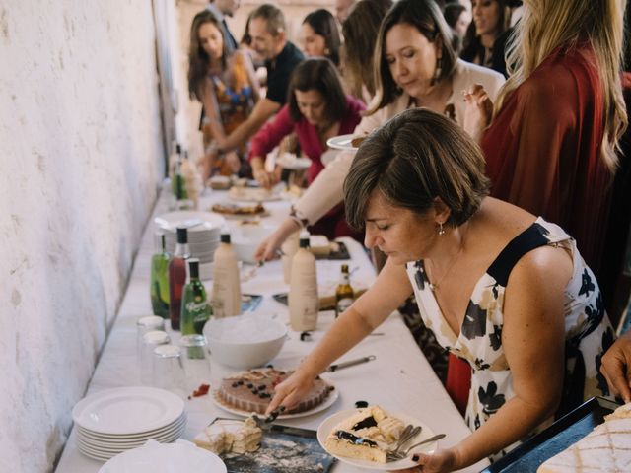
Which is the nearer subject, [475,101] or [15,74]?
[15,74]

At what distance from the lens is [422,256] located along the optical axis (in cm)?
163

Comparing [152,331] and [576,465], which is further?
[152,331]

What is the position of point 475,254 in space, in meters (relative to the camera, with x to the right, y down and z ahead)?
(0.35, 0.04, 1.62)

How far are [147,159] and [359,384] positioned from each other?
2.51 metres

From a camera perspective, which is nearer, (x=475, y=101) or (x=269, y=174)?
(x=475, y=101)

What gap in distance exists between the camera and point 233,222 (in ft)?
11.8

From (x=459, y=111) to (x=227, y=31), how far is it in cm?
295

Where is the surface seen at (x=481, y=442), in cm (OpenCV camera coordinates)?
(33, 40, 144)

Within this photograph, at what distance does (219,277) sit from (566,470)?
1415 millimetres

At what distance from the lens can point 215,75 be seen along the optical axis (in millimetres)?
4922

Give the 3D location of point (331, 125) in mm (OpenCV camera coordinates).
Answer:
(83, -563, 3721)

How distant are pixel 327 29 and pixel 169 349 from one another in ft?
10.9

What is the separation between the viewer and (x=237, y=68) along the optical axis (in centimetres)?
497

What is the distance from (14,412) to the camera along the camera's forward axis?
1.35 meters

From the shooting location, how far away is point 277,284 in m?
2.71

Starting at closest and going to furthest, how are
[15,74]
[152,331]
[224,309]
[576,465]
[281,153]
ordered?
[576,465] → [15,74] → [152,331] → [224,309] → [281,153]

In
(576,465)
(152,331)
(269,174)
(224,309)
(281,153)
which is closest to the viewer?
(576,465)

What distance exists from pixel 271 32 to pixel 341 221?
1765 millimetres

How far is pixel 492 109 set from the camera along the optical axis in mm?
2148

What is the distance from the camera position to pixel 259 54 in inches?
194

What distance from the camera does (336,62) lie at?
15.7ft

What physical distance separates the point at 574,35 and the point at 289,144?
3.32m
